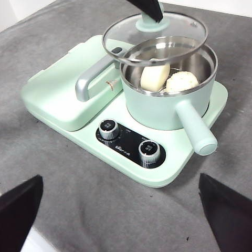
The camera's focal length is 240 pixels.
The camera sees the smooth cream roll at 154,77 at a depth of 40.3cm.
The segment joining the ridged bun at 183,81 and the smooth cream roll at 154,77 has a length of 4.9cm.
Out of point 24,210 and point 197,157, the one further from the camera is point 197,157.
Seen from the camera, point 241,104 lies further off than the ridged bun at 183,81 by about 10.9cm.
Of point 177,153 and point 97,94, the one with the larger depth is point 97,94.
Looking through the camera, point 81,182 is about 42.2cm away.
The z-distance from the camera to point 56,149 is 47.6cm.
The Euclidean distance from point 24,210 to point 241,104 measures 49.1cm.
